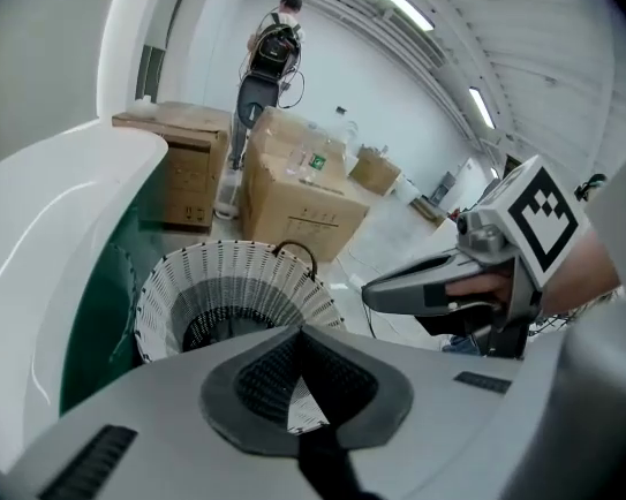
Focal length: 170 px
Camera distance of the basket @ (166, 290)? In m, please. 0.296m
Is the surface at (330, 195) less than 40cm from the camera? Nope
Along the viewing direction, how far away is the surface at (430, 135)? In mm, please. 3291mm
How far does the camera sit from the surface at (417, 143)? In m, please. 3.414m
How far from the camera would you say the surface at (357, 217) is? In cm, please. 88.7cm
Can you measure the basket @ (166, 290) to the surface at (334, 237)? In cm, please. 80.0cm
